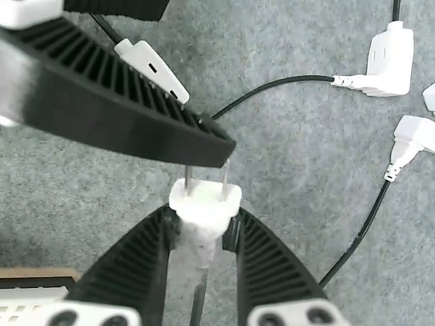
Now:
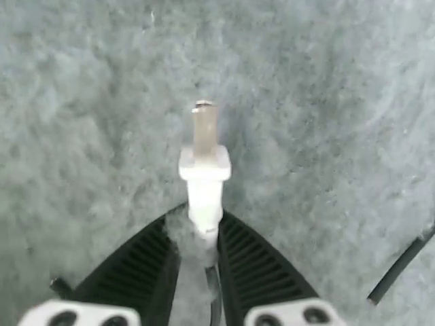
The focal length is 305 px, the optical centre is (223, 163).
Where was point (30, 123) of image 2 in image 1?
[131, 202]
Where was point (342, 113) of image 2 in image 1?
[285, 184]
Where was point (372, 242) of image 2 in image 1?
[317, 257]
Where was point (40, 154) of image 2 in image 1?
[135, 216]
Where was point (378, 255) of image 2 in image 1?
[323, 266]
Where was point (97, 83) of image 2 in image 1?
[162, 181]
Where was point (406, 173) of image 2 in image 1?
[330, 214]
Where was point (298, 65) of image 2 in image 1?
[258, 163]
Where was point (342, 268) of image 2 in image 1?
hidden
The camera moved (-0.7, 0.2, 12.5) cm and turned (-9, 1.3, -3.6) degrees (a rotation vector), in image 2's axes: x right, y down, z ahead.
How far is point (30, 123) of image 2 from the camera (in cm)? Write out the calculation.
Same point in image 1: (131, 202)
Lens distortion: small
Corrected for the turn = (131, 202) rotated by (9, -1.3, 3.6) degrees = (123, 148)
Disparity in x = 123 - 30 = 93 px
Pixels from centre = 123 - 223 = -100 px
Depth = (focal length * move right - pixels from centre * move ahead) / disparity = (305 * (-0.7) - (-100) * 12.5) / 93 = (-213.5 - (-1250)) / 93 = 1036.5 / 93 = 11.1 cm
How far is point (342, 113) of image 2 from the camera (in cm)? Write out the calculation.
Same point in image 1: (285, 184)
Lens distortion: small
Corrected for the turn = (285, 184) rotated by (9, -1.3, 3.6) degrees = (278, 140)
Disparity in x = 278 - 342 = -64 px
Pixels from centre = 278 - 223 = 55 px
Depth = (focal length * move right - pixels from centre * move ahead) / disparity = (305 * (-0.7) - 55 * 12.5) / (-64) = (-213.5 - 687.5) / (-64) = -901 / (-64) = 14.1 cm
